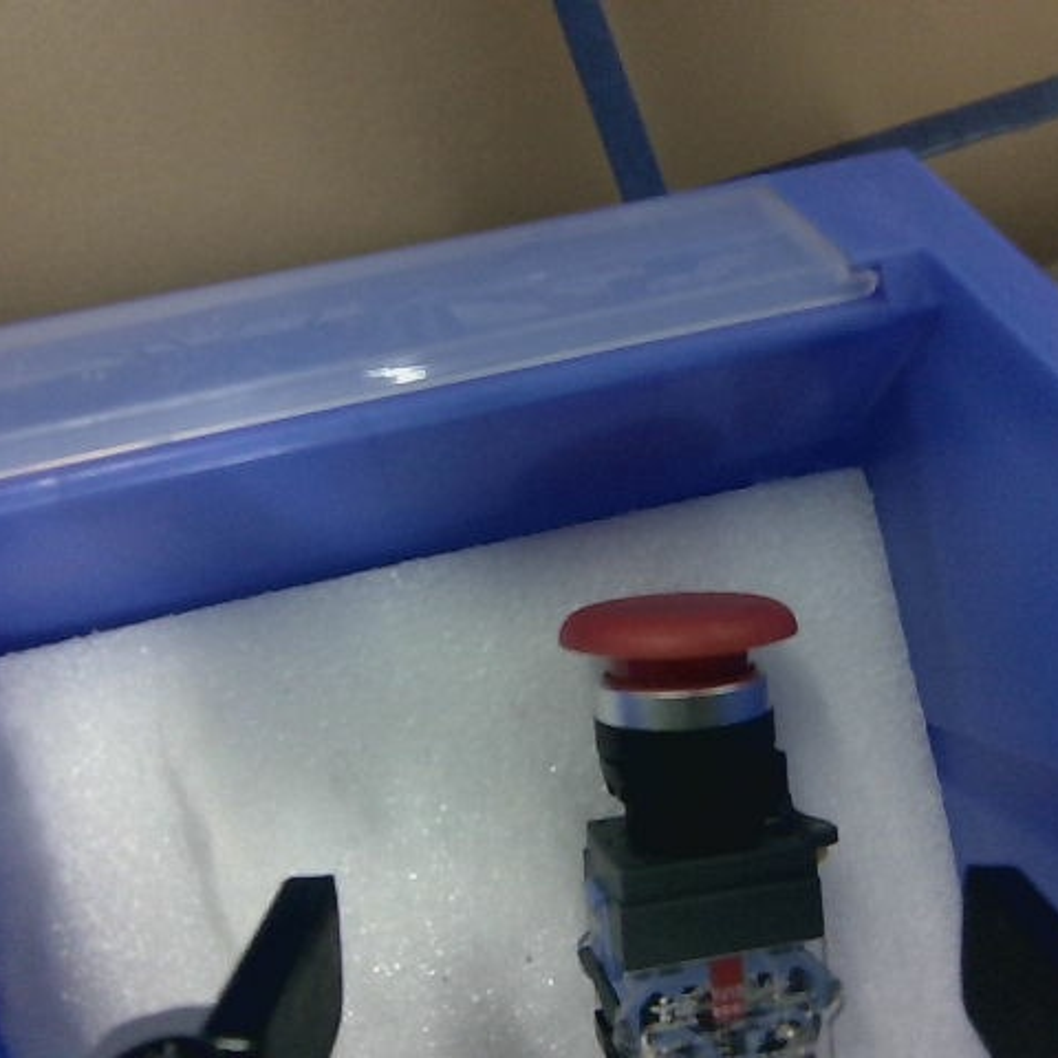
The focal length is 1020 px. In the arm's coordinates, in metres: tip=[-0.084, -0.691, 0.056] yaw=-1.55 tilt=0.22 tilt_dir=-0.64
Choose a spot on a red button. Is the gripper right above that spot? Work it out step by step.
Red button: pixel (686, 761)
Spot straight below the gripper: (642, 899)
Offset right in the picture ≈ 0.006 m
Offset up in the picture ≈ 0.022 m
Picture right, in the arm's axes = (cos(yaw), sin(yaw)) = (cos(-1.55), sin(-1.55)) = (0.021, -1.000)
Picture up, in the arm's axes = (-sin(yaw), cos(yaw)) = (1.000, 0.021)
Move = offset right × picture right + offset up × picture up = 0.006 × (0.021, -1.000) + 0.022 × (1.000, 0.021) = (0.022, -0.006) m
New position = tip + move = (-0.084, -0.691) + (0.022, -0.006) = (-0.062, -0.697) m
Length of the move = √(0.022² + (-0.006)²) = 0.023 m
Lined up (within 0.02 m)? 0.023 ≥ 0.02, so no
